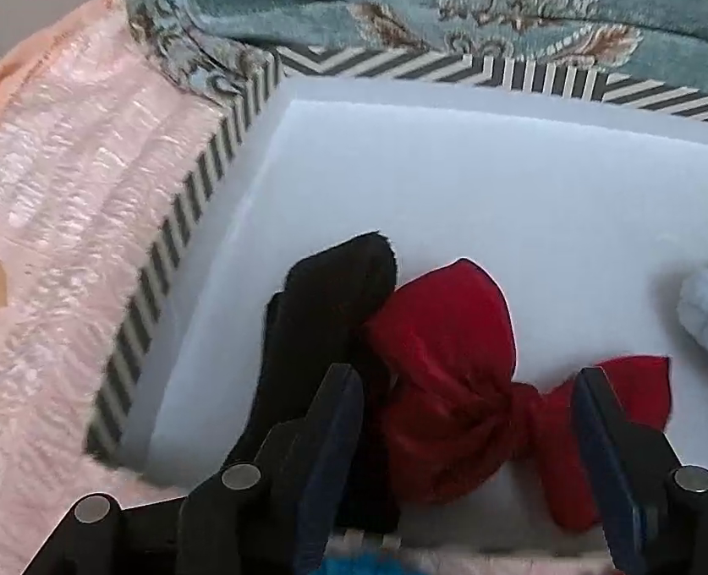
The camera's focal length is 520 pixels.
the spot at pixel <216, 207> observed depth (centimetres) ... 23.5
the spot at pixel <235, 431> observed depth (centimetres) ... 18.9
the spot at pixel <396, 304> observed depth (centimetres) ... 17.2
the spot at pixel <315, 57> observed depth (centimetres) ... 26.7
the spot at pixel <41, 218> observed depth (centimetres) ... 27.6
the spot at pixel <316, 490> observed depth (centimetres) ... 8.6
sensor-to-spot at pixel <172, 206> distance (centimetres) ... 20.8
